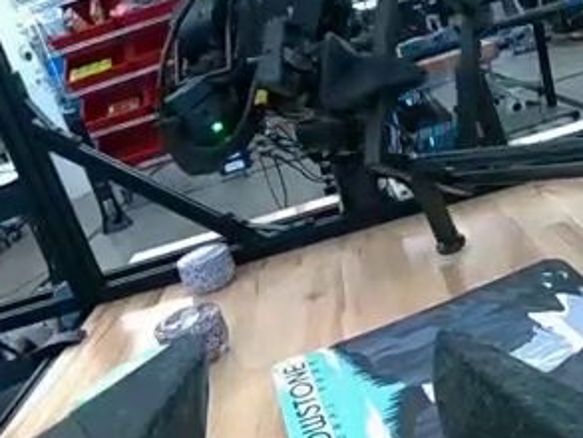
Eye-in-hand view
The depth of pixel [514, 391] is 82 millimeters.
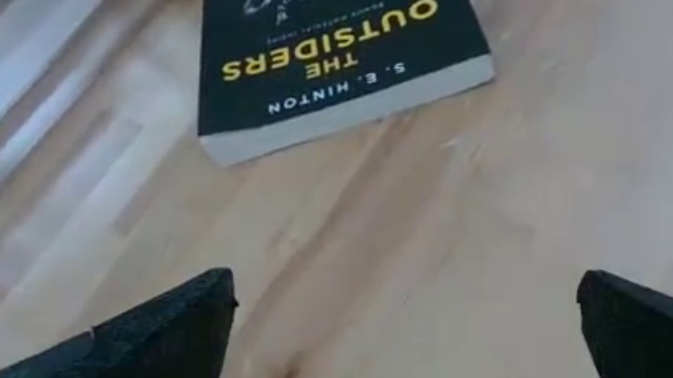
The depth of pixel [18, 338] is 248 millimeters.
